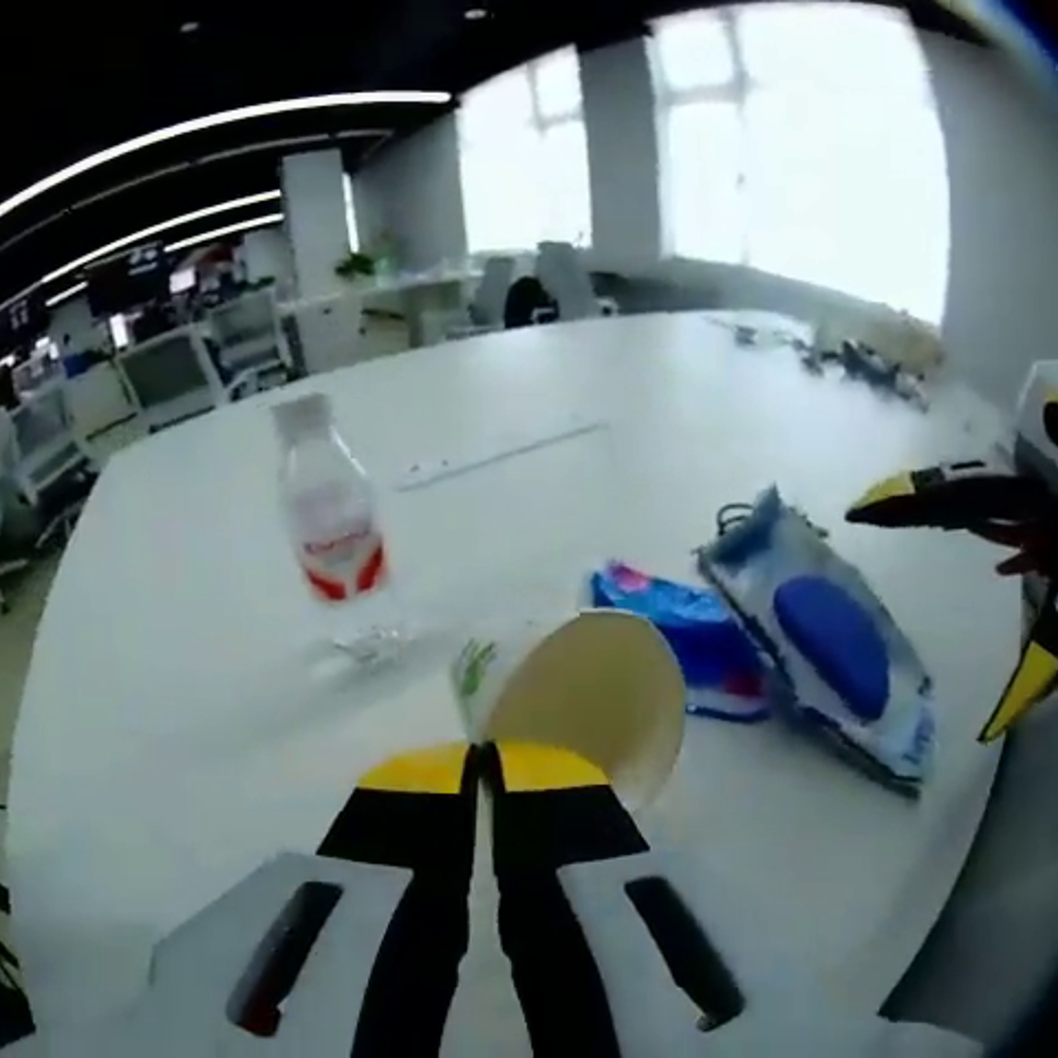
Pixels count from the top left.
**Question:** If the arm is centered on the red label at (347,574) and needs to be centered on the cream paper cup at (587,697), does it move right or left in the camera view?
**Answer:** Right.

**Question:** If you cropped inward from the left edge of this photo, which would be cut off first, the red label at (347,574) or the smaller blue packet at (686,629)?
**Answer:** The red label.

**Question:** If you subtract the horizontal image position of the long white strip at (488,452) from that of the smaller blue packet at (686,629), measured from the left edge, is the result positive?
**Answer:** Yes.

